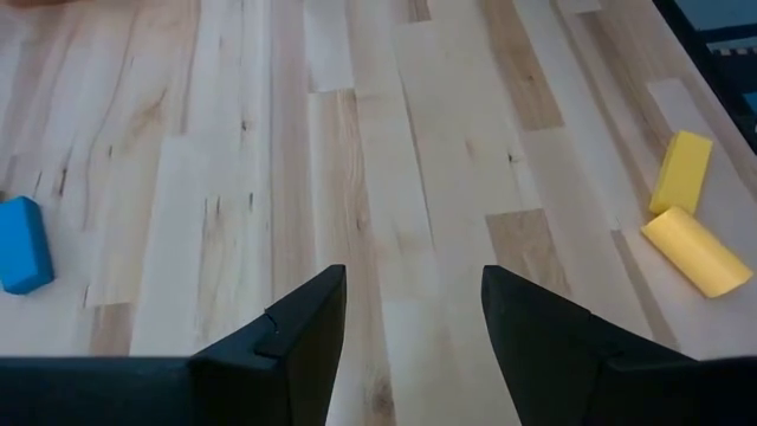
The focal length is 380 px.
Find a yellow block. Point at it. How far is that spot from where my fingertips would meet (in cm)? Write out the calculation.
Where the fingertips would meet: pixel (417, 283), depth ≈ 11.0 cm
Yellow block: pixel (705, 260), depth ≈ 24.6 cm
Ahead = object depth - fingertip depth = 24.6 - 11.0 = 13.6 cm
Right of the fingertips ≈ 20.0 cm
Down from the fingertips ≈ 1.0 cm
Distance = sqrt(ahead^2 + right^2 + down^2) = sqrt(13.6^2 + 20.0^2 + 1.0^2) = 24.2 cm
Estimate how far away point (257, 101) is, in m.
0.35
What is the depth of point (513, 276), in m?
0.10
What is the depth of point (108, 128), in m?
0.34
